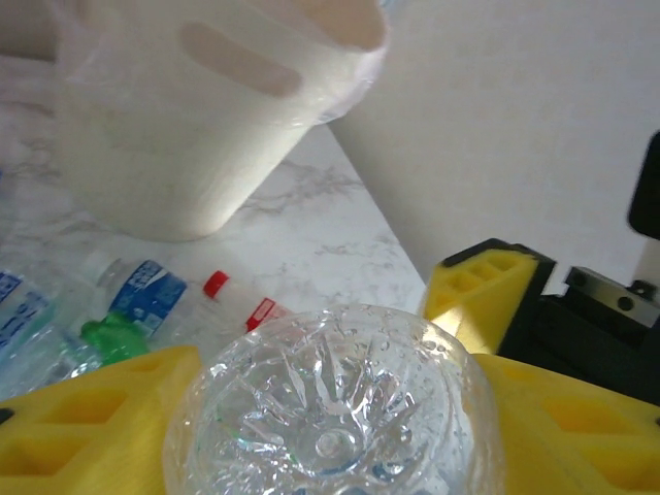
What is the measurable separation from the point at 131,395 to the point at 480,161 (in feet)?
2.27

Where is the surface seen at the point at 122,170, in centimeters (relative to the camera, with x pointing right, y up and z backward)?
(-18.9, 6.9, -36.8)

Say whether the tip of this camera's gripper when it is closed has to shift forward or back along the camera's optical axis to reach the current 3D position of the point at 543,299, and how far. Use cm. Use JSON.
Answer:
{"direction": "forward", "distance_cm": 9.3}

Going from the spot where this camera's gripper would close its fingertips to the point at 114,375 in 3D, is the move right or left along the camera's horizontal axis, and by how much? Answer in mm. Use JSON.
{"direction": "left", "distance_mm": 42}

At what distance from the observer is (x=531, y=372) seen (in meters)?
0.08

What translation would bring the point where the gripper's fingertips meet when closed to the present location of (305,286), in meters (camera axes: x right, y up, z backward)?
(-0.032, -0.026, -0.459)

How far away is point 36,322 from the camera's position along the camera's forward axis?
31.0cm

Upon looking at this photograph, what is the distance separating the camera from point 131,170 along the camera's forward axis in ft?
1.20

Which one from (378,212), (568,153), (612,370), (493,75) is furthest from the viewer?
(378,212)

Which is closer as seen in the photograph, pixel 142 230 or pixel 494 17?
pixel 142 230

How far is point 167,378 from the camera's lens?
8.0cm

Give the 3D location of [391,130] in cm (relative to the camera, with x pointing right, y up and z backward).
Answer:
(12.2, 22.4, -78.2)

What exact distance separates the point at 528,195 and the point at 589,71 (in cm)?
18.6

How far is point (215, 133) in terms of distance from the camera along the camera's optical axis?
1.059 ft

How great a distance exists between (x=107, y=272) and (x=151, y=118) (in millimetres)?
151

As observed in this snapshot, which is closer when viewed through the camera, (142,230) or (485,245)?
(485,245)

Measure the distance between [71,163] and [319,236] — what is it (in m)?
0.34

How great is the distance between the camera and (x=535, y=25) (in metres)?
0.59

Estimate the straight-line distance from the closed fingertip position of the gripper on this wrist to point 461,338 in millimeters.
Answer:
83

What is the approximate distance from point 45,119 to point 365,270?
46.4 centimetres

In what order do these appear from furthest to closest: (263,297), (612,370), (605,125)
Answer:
(605,125) → (263,297) → (612,370)

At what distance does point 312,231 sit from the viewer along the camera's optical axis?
24.38 inches

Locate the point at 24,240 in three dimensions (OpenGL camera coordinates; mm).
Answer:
(-291, 5, -381)

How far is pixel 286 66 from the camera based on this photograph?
28.0 centimetres

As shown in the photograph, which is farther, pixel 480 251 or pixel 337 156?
pixel 337 156

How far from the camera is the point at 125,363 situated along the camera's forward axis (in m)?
0.08

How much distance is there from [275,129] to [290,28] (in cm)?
9.5
